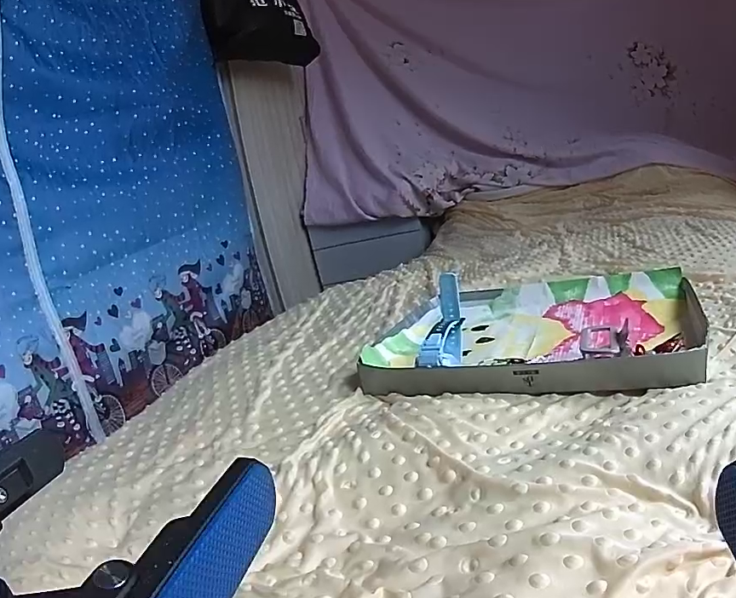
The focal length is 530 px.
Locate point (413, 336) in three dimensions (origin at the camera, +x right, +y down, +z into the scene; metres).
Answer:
(0.057, 0.047, 0.654)

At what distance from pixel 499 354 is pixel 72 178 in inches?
37.41

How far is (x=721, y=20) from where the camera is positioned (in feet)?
4.379

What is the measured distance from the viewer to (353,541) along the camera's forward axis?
1.063 ft

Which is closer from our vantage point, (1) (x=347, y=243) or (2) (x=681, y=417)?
(2) (x=681, y=417)

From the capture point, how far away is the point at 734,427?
295mm

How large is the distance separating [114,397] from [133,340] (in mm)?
133

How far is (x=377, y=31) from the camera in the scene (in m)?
1.847

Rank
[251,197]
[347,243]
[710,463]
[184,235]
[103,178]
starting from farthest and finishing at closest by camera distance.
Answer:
[347,243] → [251,197] → [184,235] → [103,178] → [710,463]

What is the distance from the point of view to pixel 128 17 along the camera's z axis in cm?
111.4

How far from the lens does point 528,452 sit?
0.360 meters

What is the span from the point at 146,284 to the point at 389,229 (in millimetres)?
821

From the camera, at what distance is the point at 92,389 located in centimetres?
95.6

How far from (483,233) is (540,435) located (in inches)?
36.60

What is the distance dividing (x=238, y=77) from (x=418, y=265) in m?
0.983

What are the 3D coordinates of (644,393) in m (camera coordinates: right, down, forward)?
(0.236, 0.082, 0.402)

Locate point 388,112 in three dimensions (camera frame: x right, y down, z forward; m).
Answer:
(0.053, -0.654, 1.774)

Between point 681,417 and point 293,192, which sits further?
point 293,192

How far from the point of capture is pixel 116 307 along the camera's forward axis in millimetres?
1046

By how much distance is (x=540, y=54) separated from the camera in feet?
5.419

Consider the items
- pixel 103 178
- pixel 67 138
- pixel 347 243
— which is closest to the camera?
pixel 67 138

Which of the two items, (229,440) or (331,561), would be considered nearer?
(331,561)

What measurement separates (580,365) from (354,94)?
160.8 centimetres
